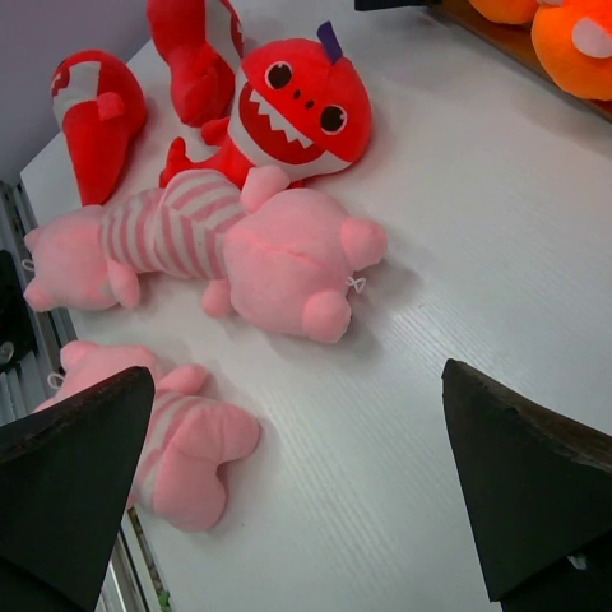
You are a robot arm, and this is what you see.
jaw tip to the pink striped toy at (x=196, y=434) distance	22.8 centimeters
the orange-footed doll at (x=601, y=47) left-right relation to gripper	Right
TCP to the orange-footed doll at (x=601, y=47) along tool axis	22.6 centimeters
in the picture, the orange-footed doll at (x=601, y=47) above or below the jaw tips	Above
